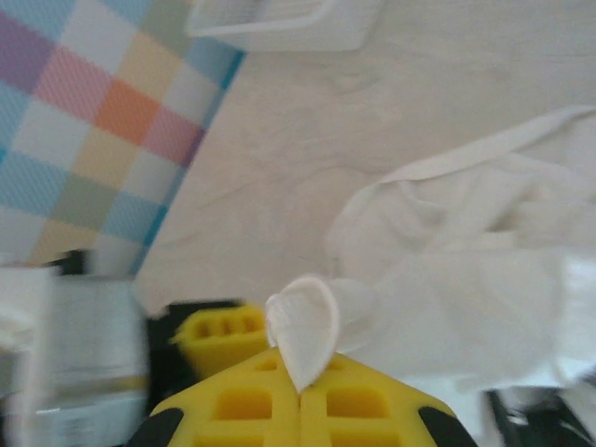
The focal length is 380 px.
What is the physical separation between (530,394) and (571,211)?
5.51 inches

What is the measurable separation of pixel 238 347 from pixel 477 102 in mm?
326

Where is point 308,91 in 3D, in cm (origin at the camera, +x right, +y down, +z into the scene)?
(1.5, -18.6, 53.0)

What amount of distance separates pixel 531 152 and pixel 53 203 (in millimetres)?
673

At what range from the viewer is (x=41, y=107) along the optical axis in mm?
558

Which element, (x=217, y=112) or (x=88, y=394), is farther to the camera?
(x=217, y=112)

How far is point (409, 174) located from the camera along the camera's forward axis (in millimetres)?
385

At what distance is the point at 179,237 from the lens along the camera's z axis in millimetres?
635

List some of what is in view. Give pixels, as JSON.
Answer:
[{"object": "garment", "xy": [469, 282]}]

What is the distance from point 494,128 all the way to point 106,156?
592mm

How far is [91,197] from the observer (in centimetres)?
64.7

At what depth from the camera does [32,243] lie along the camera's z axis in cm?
61.3

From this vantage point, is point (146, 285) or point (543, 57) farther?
point (146, 285)

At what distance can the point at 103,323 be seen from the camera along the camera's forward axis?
10.7cm

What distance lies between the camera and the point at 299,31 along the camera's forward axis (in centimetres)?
43.7

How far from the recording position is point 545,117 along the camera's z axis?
318 mm

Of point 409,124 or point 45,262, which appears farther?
point 45,262

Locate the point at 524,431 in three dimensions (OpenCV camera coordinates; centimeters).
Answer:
(14.9, 13.7, 24.5)
